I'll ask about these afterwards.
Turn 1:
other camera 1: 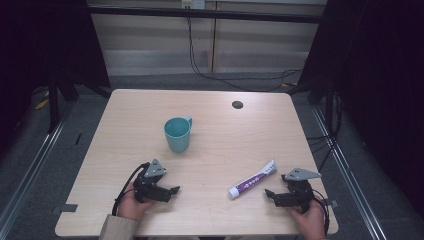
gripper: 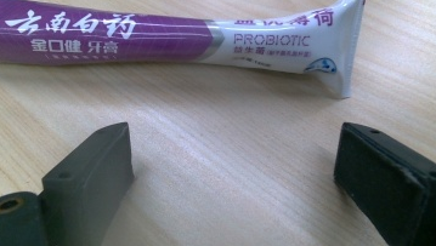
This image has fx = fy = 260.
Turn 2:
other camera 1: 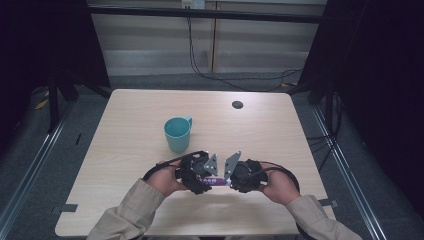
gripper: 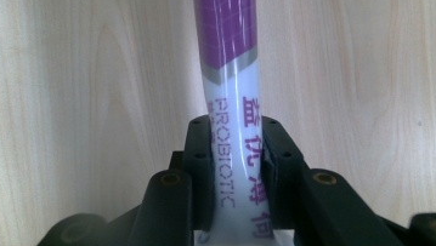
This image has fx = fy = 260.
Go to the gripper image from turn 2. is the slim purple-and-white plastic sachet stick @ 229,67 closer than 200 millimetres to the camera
Yep.
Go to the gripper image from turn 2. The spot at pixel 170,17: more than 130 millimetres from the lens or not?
Yep.
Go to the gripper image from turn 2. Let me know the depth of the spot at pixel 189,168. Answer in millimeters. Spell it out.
Seventy-nine millimetres.
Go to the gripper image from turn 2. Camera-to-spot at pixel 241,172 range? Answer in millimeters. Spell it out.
Eighty-four millimetres.
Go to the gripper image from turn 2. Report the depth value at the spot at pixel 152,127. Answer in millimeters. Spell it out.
One hundred fifty-seven millimetres.
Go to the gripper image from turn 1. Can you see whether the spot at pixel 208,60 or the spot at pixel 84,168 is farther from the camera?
The spot at pixel 208,60.
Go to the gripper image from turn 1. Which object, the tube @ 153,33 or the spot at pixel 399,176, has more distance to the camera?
The tube @ 153,33.
